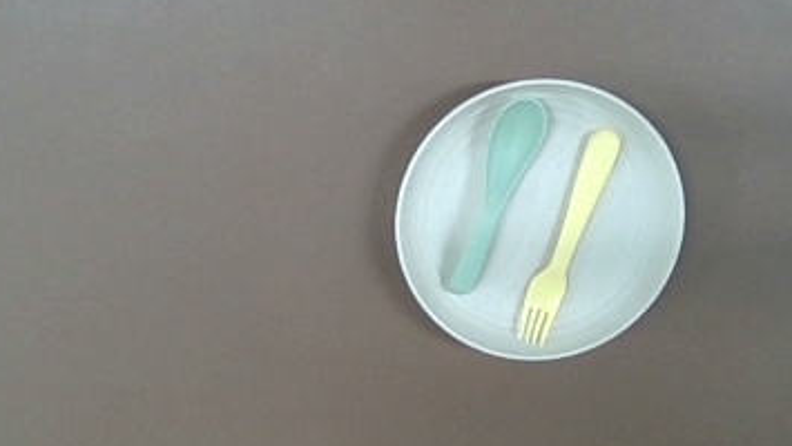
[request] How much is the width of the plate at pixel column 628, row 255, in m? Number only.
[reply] 0.201
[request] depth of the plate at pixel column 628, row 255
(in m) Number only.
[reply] 0.619
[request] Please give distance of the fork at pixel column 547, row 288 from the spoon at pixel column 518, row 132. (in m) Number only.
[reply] 0.116
